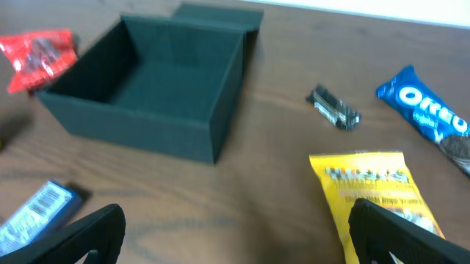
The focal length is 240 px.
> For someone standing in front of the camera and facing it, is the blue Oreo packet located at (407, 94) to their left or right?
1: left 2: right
1
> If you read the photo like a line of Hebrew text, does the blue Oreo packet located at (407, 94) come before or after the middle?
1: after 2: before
2
